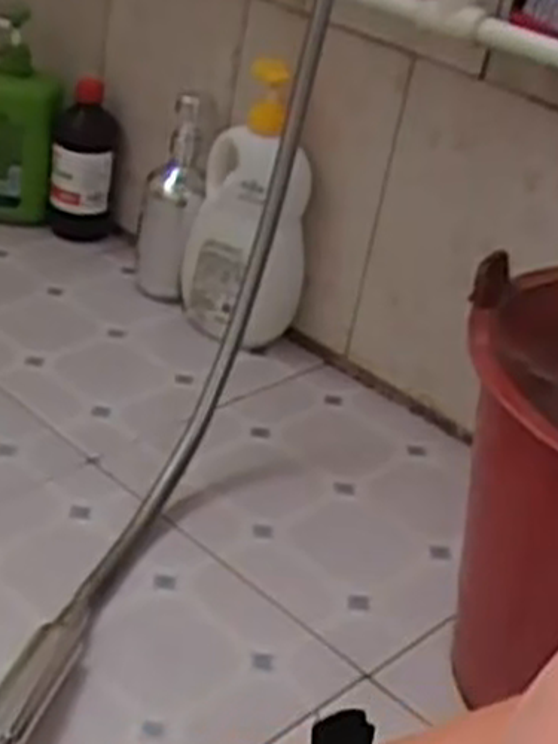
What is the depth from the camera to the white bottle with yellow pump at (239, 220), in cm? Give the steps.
Edge pixels: (283, 60), (214, 338)
Physical span across the line of sight ≈ 27.5 cm
Span in the image = √((283 − 214)² + (338 − 60)²) = 286 px
Focal length ≈ 1160 px
Distance = focal length × physical span / span in the image = 1160 × 27.5 / 286 = 111.5 cm
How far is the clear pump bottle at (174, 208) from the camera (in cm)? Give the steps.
Edge pixels: (199, 93), (147, 296)
Physical span across the line of sight ≈ 21.2 cm
Span in the image = √((199 − 147)² + (296 − 93)²) = 210 px
Distance = focal length × physical span / span in the image = 1160 × 21.2 / 210 = 117.1 cm
